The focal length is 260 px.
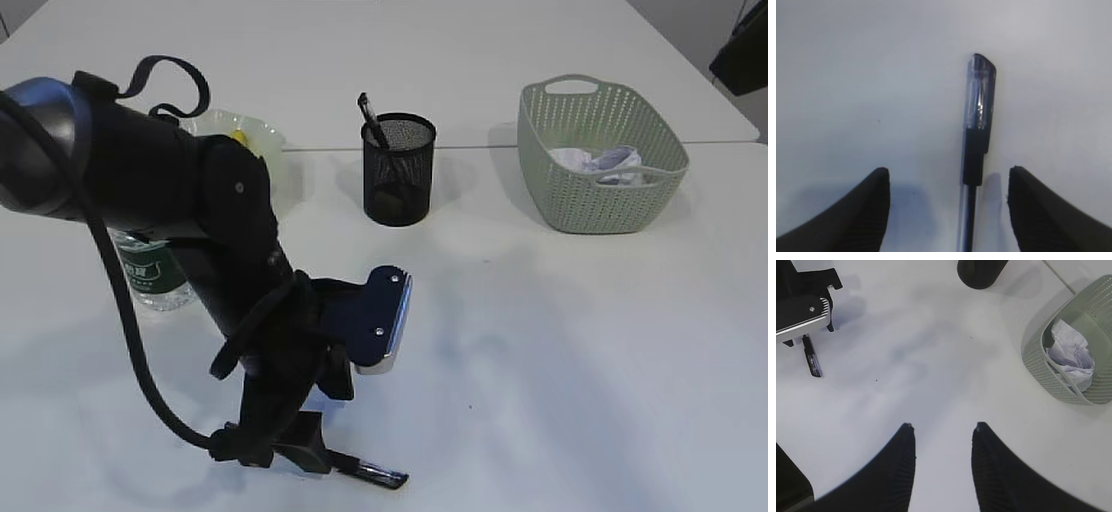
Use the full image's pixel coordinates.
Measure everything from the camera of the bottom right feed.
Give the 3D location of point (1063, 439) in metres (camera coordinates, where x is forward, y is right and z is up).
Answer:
(0.455, 0.208, -0.111)

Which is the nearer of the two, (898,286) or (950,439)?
(950,439)

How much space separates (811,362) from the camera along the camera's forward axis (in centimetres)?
40.7

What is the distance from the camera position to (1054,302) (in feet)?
1.671

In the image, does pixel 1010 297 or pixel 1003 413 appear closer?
pixel 1003 413

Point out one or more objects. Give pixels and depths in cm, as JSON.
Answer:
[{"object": "waste paper", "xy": [1070, 349], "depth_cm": 43.9}]

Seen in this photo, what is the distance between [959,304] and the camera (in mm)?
475

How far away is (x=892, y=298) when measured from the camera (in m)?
0.456

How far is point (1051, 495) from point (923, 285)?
454 mm

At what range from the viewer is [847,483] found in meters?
0.072

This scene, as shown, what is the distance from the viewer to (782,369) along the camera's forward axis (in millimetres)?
404

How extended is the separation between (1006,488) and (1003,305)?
0.462 m

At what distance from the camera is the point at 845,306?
1.442 ft

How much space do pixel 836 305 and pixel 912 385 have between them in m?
0.186

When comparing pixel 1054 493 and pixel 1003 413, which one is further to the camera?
pixel 1003 413

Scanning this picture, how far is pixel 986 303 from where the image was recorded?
0.485 metres

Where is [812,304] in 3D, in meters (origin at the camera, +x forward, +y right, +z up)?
(0.267, -0.137, 0.073)

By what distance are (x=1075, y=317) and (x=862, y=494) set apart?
0.540 metres
